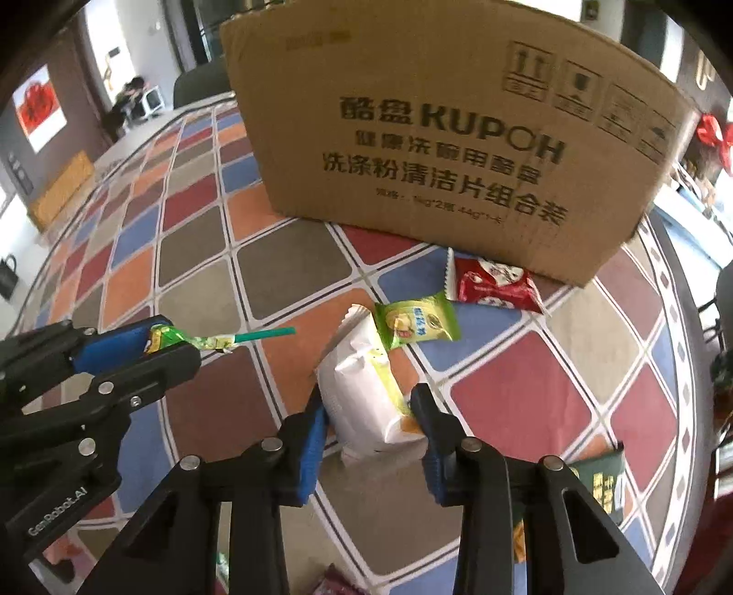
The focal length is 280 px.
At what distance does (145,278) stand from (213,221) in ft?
0.255

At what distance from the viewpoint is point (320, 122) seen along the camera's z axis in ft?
0.377

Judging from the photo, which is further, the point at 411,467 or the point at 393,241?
the point at 393,241

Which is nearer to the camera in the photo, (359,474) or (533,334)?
(359,474)

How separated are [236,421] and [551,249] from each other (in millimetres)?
197

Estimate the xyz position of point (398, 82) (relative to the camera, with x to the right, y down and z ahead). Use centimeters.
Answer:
(1.1, -9.5, 8.6)

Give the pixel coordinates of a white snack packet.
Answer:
[362,403]

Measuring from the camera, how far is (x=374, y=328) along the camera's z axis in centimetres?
11.0

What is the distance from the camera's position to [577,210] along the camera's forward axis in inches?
4.12

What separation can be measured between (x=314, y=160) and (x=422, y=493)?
0.584ft

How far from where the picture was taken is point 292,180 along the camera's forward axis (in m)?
0.157

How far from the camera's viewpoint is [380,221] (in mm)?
170

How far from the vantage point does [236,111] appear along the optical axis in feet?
1.222

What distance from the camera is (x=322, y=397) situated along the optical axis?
106mm

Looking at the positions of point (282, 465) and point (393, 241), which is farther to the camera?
point (393, 241)

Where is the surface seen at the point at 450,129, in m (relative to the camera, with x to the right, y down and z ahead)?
(0.034, -0.080, 0.099)

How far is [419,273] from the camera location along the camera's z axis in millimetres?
166

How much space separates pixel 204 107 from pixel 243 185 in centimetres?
52.7
